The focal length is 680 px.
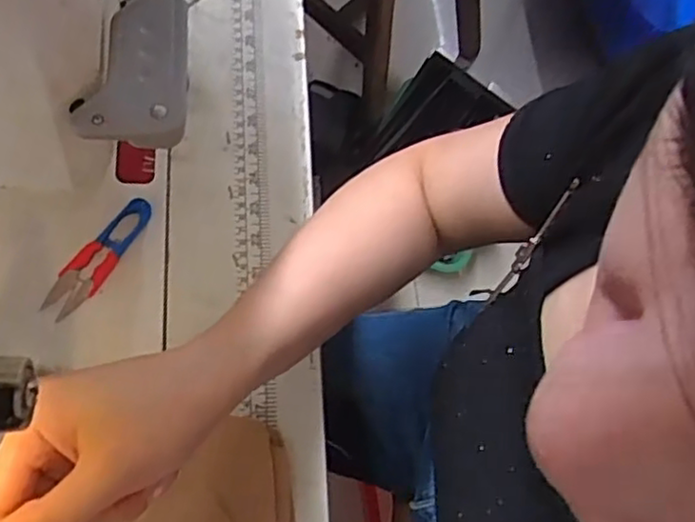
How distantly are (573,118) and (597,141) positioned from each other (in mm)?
26

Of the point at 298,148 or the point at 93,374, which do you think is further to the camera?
the point at 298,148

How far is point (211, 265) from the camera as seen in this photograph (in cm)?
50.7

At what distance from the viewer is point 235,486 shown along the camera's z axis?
43.8cm

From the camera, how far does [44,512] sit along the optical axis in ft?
0.869

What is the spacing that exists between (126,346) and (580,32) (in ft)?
4.625

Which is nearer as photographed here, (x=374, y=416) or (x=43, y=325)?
(x=43, y=325)

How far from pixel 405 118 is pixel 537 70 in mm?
474

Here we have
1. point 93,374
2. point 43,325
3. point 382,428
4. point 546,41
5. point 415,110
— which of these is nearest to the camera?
point 93,374

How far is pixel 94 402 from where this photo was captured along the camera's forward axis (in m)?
0.279

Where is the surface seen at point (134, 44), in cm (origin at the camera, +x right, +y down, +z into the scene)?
(-13.7, -14.0, 43.8)

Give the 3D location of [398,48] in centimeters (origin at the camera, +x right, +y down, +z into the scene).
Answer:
(11.0, -46.1, 147.4)

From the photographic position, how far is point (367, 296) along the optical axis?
0.409 meters

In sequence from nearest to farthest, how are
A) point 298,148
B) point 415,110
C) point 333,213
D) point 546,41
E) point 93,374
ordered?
point 93,374, point 333,213, point 298,148, point 415,110, point 546,41

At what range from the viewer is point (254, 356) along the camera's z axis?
1.081ft

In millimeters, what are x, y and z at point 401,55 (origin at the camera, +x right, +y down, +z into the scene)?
(118, -452, 1497)

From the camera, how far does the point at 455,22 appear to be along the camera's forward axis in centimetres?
145.0

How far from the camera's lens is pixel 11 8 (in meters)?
0.345

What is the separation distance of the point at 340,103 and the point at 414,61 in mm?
399

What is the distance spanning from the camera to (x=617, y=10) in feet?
5.061

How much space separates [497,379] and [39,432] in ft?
0.702

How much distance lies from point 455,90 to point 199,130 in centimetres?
91.7

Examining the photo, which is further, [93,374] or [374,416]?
[374,416]
